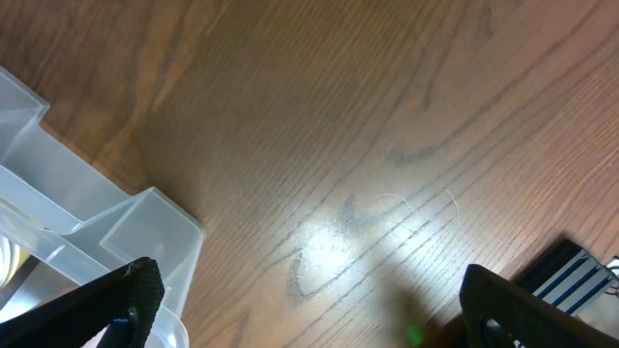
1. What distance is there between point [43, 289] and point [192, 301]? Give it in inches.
5.5 in
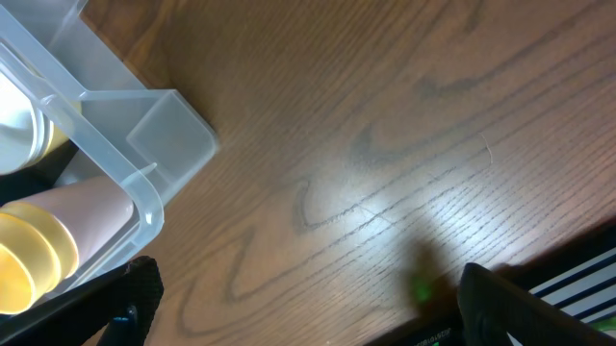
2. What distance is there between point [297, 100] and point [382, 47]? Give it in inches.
3.2 in
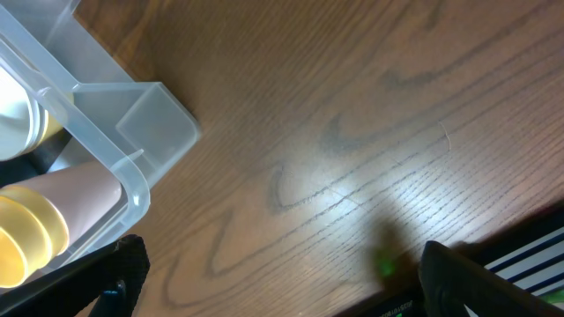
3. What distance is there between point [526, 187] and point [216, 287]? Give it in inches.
14.2 in
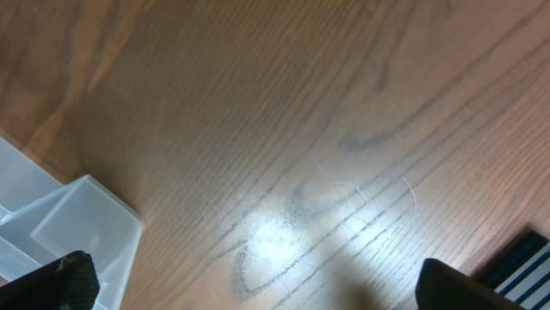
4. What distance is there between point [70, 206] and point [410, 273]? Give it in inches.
12.4 in
